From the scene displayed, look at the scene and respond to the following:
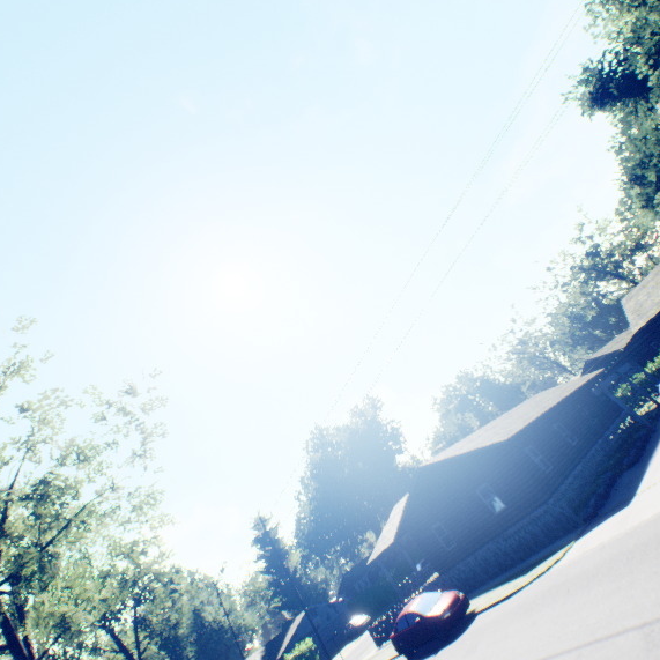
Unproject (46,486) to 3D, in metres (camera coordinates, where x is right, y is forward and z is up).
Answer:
(-14.14, 18.88, -7.81)

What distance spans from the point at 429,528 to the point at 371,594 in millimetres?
37378

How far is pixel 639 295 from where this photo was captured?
76.1ft

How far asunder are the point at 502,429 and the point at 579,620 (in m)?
15.5

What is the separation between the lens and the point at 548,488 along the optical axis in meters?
20.0

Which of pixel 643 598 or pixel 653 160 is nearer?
pixel 643 598

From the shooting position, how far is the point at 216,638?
7015cm

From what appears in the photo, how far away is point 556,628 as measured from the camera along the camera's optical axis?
9535 millimetres

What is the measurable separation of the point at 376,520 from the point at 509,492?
193ft

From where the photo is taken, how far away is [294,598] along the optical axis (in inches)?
2520

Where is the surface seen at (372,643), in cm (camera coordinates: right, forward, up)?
(352, 2989, -2518)

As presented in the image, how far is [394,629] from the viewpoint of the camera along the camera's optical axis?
18311mm

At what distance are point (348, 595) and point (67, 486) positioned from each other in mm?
59878

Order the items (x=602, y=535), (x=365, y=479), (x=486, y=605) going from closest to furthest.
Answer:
(x=602, y=535) → (x=486, y=605) → (x=365, y=479)

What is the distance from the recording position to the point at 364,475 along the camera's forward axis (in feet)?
219

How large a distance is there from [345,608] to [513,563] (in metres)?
41.6

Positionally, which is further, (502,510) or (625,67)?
(625,67)

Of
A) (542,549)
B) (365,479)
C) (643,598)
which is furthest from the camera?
(365,479)

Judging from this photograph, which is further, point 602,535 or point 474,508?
point 474,508

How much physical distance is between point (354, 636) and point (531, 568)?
4121 cm

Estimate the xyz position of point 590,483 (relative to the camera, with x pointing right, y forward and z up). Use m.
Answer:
(15.55, 21.82, -9.16)

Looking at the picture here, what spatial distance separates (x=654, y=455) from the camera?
1688cm

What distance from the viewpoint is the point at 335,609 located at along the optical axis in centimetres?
5002
